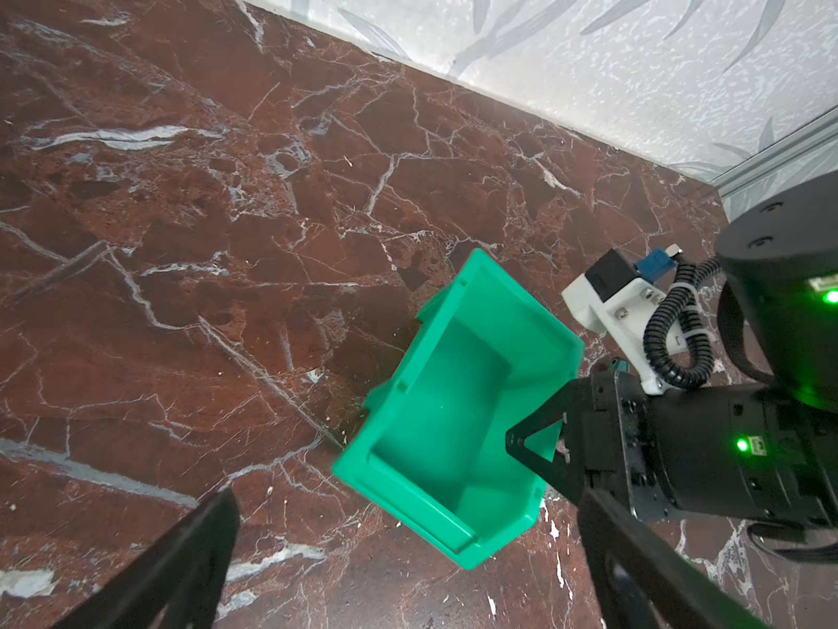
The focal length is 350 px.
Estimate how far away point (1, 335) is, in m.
0.21
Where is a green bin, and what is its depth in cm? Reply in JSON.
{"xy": [491, 357], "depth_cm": 34.6}
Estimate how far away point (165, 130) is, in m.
0.29
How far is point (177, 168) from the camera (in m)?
0.28
